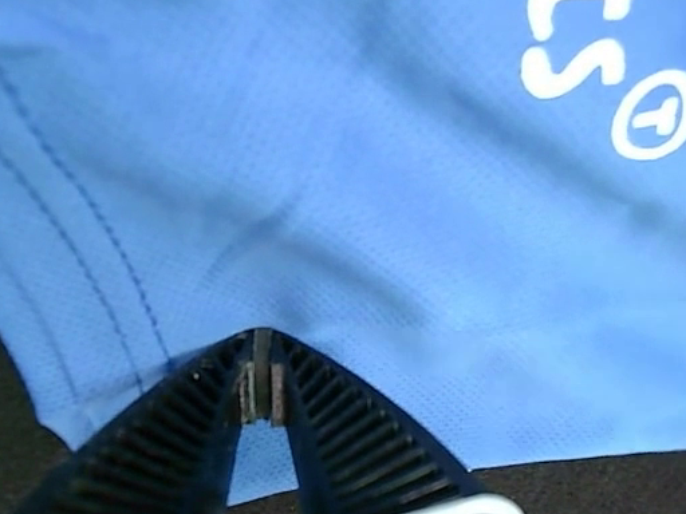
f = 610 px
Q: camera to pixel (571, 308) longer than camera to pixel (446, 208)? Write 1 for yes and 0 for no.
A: 1
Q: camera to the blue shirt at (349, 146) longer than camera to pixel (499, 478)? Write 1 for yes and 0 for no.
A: 0
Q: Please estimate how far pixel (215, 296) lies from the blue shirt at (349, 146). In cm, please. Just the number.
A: 4.0
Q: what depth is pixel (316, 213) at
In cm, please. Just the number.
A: 11.6
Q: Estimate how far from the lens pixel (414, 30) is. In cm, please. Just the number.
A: 10.7
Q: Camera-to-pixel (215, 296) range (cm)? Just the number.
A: 12.2
